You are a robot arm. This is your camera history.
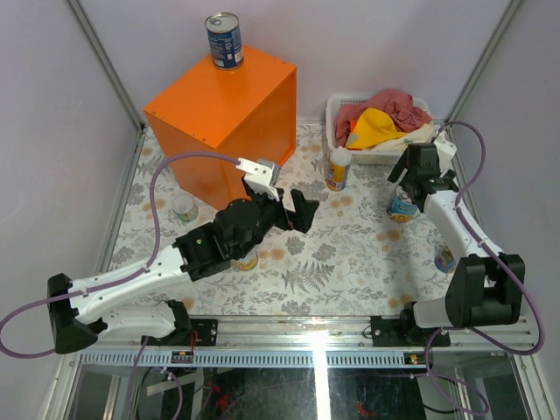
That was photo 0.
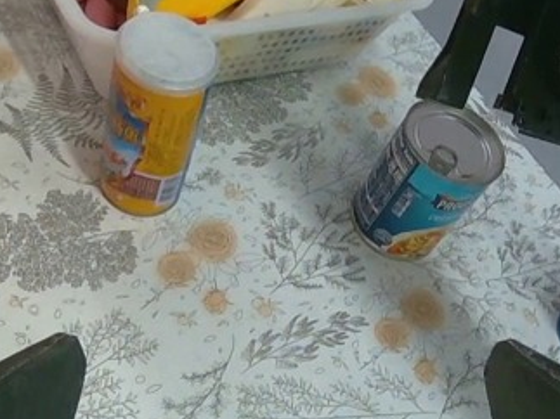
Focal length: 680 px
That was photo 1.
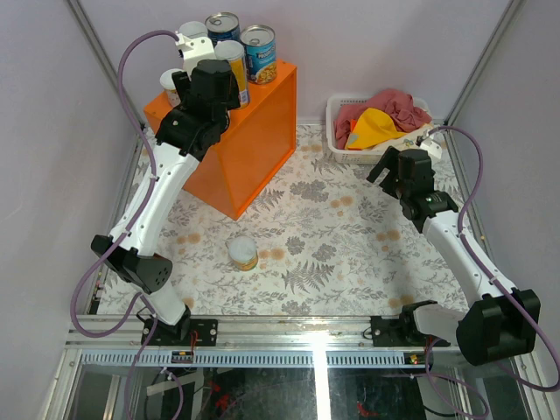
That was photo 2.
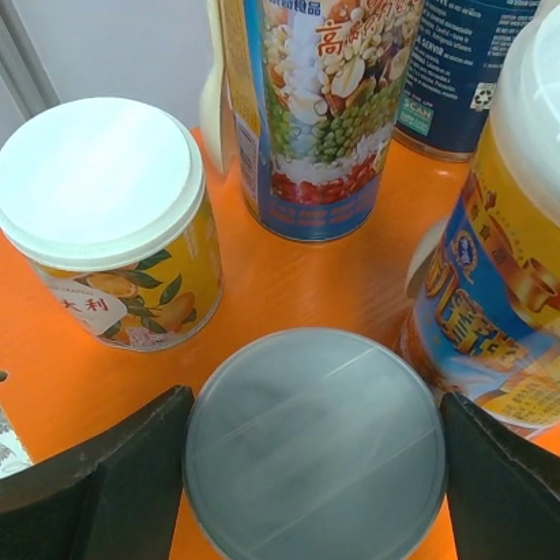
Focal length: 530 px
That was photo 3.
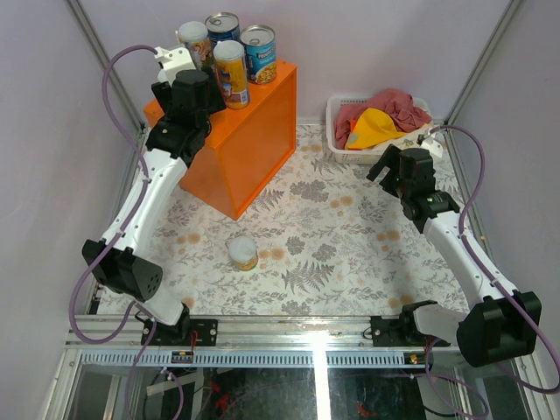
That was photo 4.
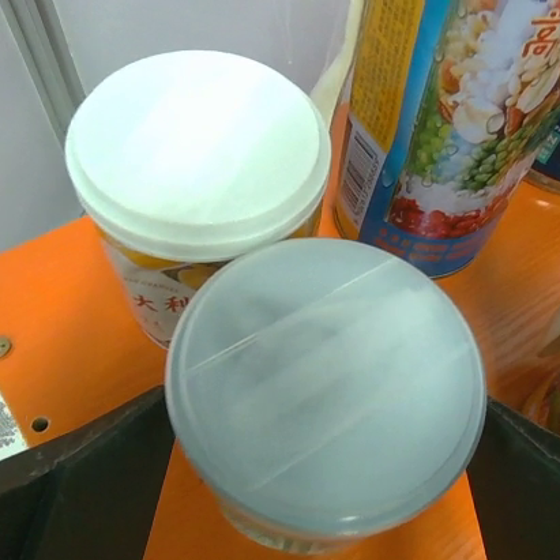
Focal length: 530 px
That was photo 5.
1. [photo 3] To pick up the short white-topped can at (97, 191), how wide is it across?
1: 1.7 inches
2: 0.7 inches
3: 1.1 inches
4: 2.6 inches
4
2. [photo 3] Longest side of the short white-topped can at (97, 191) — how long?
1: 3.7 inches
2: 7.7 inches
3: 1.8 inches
1
